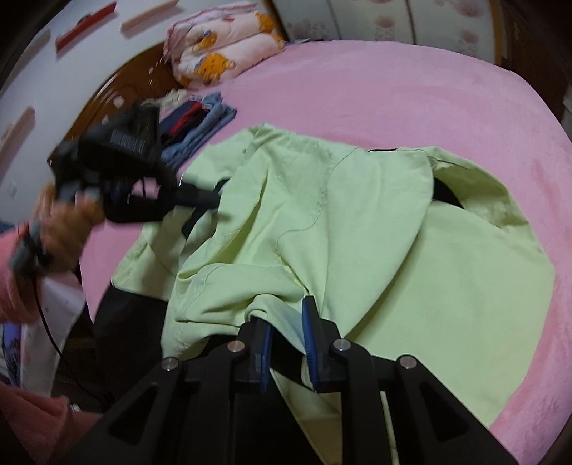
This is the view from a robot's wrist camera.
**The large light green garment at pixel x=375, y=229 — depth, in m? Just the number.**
0.159

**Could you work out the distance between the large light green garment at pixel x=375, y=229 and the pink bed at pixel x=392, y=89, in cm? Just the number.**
49.7

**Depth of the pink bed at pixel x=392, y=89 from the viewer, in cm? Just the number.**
40.3

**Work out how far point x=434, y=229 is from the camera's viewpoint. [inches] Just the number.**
6.7

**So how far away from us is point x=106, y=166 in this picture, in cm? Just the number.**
14.0

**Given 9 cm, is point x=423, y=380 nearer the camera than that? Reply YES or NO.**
YES

